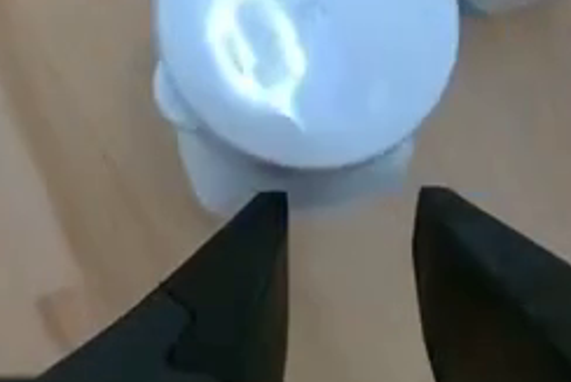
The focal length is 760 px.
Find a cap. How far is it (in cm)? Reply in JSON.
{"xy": [305, 3], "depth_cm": 9.6}
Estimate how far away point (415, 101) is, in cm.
9.5
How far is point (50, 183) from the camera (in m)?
0.31
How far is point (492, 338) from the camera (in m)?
0.07
